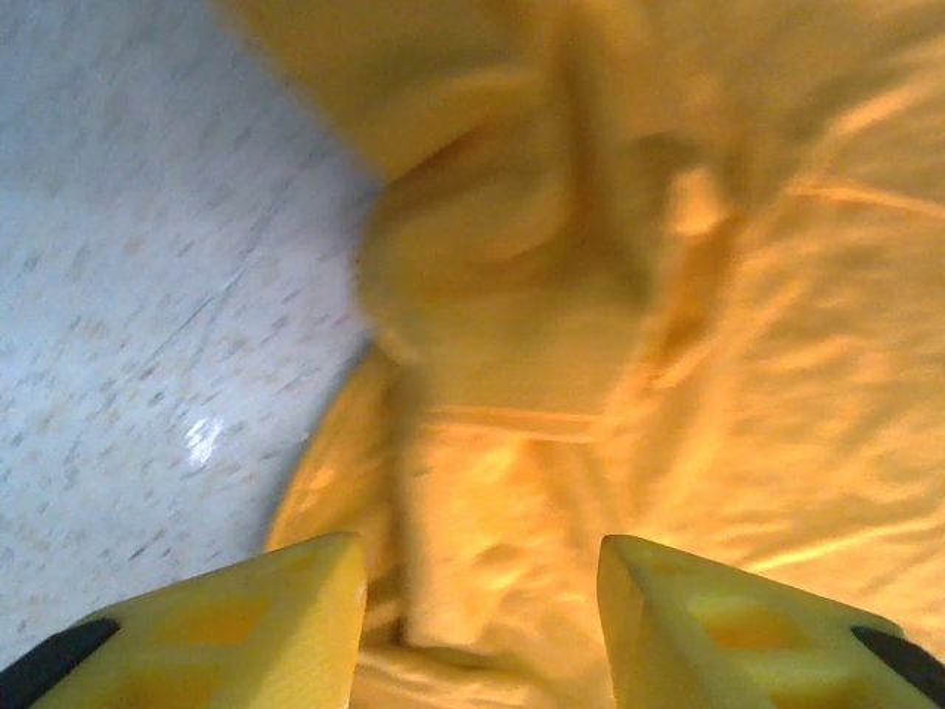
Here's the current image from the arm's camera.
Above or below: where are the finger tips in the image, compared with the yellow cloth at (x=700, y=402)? below
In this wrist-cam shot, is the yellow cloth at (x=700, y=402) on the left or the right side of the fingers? right
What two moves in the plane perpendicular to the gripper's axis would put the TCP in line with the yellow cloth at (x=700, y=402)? right: 3.0 in and down: 1.3 in
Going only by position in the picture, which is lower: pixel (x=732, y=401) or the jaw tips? the jaw tips
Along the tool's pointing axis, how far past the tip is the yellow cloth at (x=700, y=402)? 4.1 in
